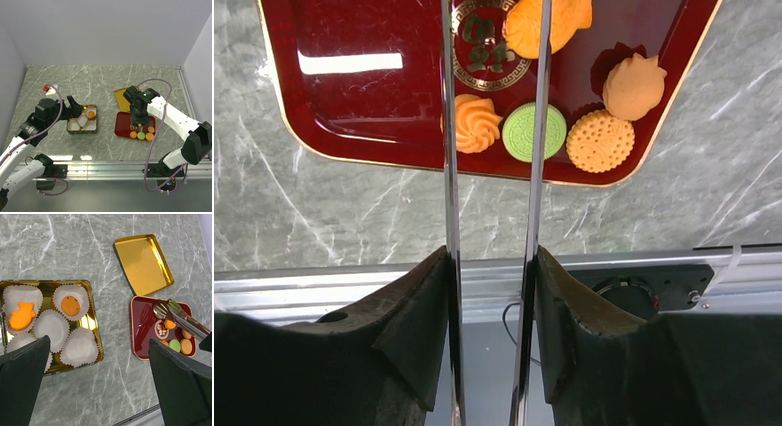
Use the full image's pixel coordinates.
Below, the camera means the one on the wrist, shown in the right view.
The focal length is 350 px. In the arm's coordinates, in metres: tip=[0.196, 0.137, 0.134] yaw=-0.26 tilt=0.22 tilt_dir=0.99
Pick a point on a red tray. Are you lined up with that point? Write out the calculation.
Red tray: at (348, 107)
Where the gripper would land: (487, 136)
Error right in the image ≈ -0.089 m
Error up in the image ≈ 0.021 m
Image right, in the arm's axes = (cos(yaw), sin(yaw)) = (cos(-0.26), sin(-0.26)) = (0.966, -0.257)
Image up, in the arm's axes = (-sin(yaw), cos(yaw)) = (0.257, 0.966)
Move = error right * image right + error up * image up = -0.089 * (0.966, -0.257) + 0.021 * (0.257, 0.966) = (-0.081, 0.043) m
New position = tip + move = (0.196, 0.137) + (-0.081, 0.043) = (0.115, 0.180) m
Distance to move = sqrt((-0.081)^2 + 0.043^2) = 0.092 m
Lined up (within 0.02 m)? 0.092 >= 0.02, so no
